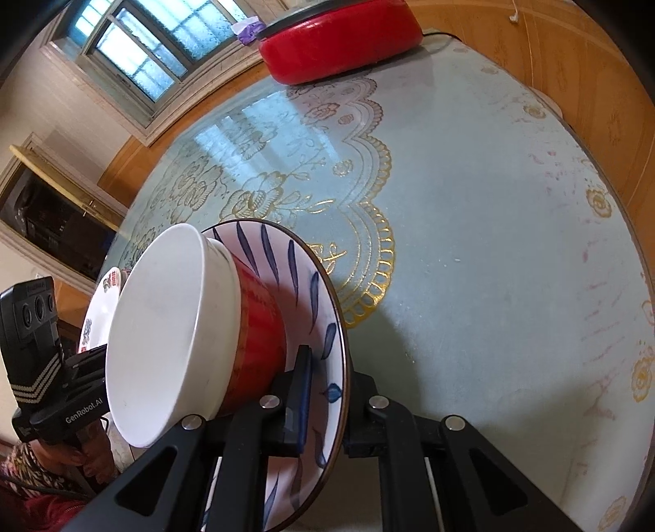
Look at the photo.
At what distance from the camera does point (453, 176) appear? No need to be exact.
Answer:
15 cm or so.
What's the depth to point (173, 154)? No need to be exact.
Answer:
About 59 cm.
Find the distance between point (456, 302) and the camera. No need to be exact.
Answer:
Maybe 12 cm.
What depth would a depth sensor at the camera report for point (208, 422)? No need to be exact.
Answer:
7 cm.
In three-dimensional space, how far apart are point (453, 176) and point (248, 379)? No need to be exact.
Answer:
The distance is about 18 cm.
